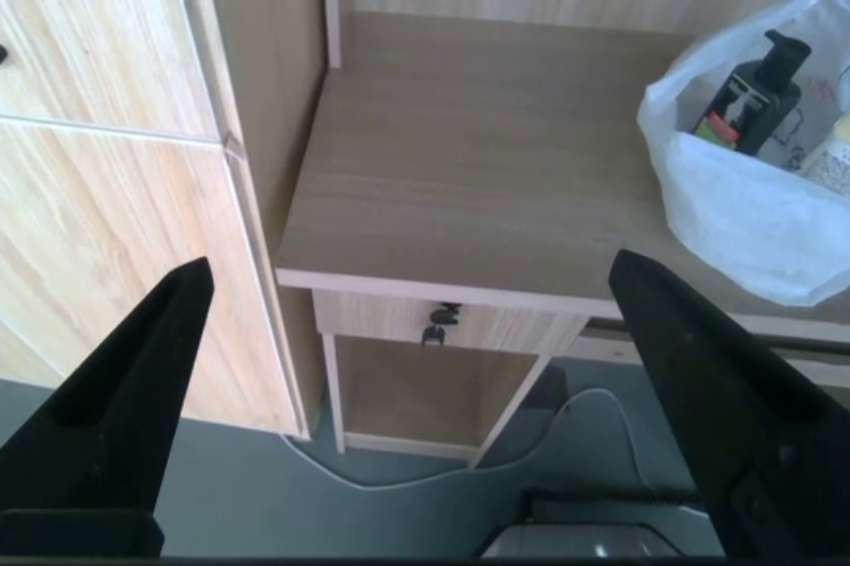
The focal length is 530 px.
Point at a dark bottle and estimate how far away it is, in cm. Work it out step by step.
Location: (757, 97)
Edge pixels: (730, 74), (785, 114)
Apparent size = √((785 - 730)² + (114 - 74)²) = 68 px
True size ≈ 6.5 cm
Depth = focal length · true size / apparent size = 530 · 6.5 / 68 = 50.7 cm
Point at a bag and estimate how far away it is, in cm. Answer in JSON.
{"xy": [763, 223], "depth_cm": 44.1}
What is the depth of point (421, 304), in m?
0.542
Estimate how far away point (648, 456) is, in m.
1.111
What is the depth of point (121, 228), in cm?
56.1
